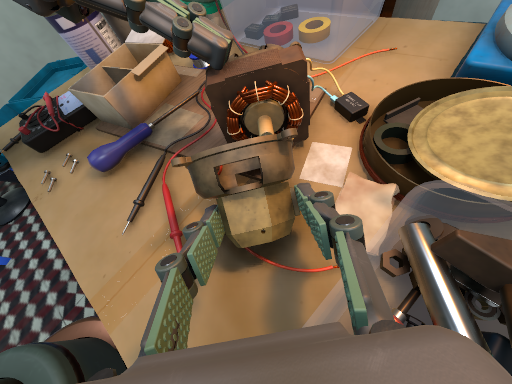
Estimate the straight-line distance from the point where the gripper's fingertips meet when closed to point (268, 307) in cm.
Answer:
8.5

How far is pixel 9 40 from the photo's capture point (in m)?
1.782

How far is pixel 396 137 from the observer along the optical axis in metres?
0.239

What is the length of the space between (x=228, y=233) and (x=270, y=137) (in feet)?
0.284

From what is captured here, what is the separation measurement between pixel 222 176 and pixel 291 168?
3.82 inches

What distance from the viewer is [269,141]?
153 mm

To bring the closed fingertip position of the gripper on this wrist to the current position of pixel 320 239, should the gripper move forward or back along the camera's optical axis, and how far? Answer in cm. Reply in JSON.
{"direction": "back", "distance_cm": 5.2}

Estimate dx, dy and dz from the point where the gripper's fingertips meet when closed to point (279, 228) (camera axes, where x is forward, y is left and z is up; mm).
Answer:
(8, -17, -11)

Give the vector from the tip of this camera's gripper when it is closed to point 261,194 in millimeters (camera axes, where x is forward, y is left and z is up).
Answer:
(1, -2, 18)

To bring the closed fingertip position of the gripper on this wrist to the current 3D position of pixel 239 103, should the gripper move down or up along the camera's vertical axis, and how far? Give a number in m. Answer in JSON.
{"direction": "up", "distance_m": 0.103}

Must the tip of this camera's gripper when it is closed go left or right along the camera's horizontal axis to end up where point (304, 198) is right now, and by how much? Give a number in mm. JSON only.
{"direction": "right", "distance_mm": 32}

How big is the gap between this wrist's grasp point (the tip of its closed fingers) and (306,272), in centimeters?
7.4

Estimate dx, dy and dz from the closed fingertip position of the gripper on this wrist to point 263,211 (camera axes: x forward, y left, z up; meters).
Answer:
(0.002, -0.003, 0.004)

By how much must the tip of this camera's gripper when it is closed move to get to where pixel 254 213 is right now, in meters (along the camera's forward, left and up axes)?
(0.002, 0.004, 0.002)

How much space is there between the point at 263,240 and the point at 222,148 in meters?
0.083

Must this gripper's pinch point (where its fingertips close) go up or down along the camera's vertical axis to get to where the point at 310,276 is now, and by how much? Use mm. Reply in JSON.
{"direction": "down", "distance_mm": 58}

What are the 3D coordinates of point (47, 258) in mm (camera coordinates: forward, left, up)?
(1177, 1181, -377)

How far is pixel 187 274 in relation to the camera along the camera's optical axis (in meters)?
0.117

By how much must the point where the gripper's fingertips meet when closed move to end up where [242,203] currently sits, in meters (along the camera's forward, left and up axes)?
(0.002, 0.014, 0.010)

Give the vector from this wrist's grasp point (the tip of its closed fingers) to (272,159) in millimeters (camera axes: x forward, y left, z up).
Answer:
(-14, -9, 44)
